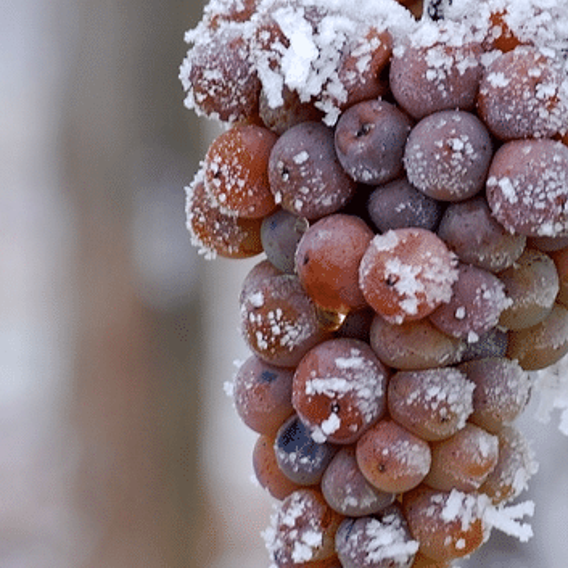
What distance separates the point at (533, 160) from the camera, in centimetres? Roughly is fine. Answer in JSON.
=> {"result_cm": 18}
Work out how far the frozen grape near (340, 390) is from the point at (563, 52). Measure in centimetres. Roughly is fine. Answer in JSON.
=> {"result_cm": 5}
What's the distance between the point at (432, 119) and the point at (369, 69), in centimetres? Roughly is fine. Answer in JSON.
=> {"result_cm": 1}
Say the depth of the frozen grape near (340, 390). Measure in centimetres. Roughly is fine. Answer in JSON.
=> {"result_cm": 19}
